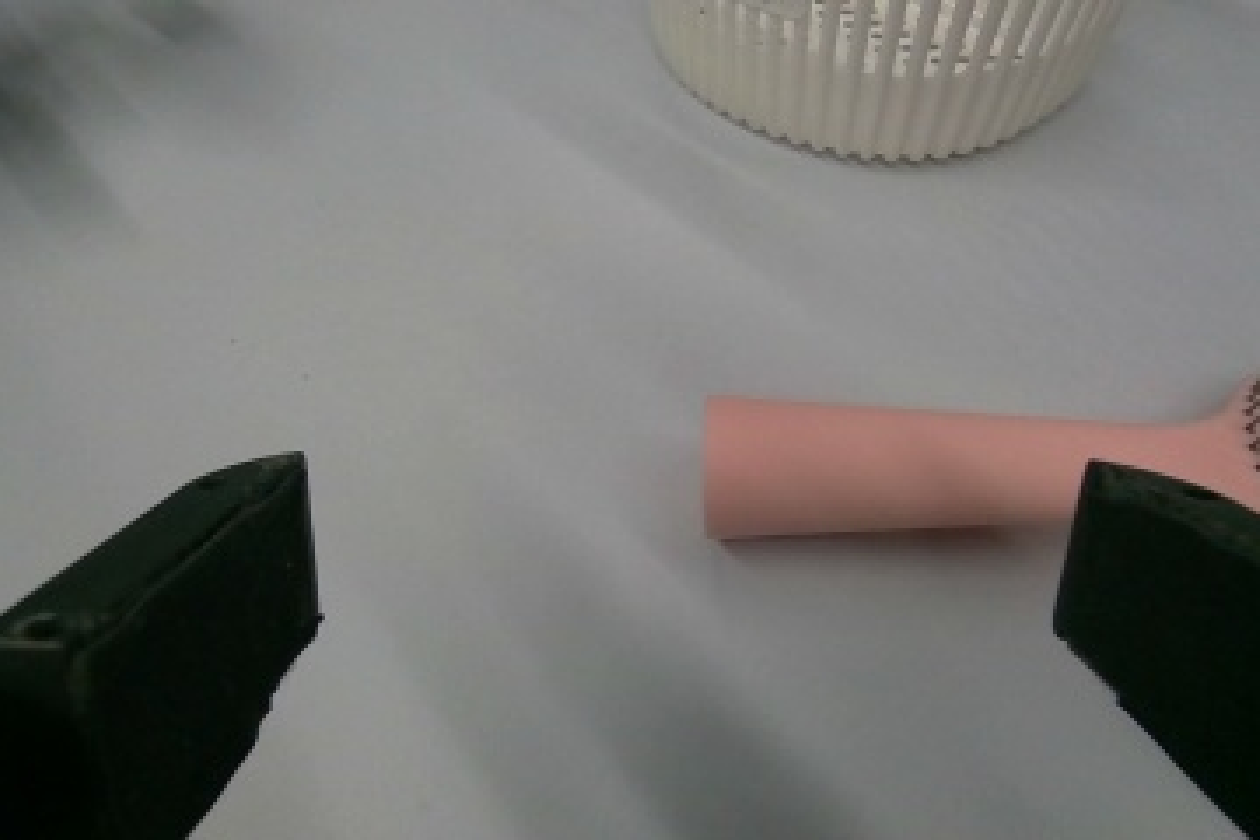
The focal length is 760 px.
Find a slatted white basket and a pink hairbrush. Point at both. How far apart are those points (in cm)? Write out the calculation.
Slatted white basket: at (894, 78), depth ≈ 20.2 cm
Pink hairbrush: at (817, 467), depth ≈ 14.9 cm
Difference across the image ≈ 10.6 cm
Depth difference = 20.2 - 14.9 = 5.3 cm
Distance = √(difference across the image² + depth difference²) = √(10.6² + 5.3²) = 11.9 cm
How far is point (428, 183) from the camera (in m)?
0.25
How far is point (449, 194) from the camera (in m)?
0.25
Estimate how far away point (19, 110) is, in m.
0.31
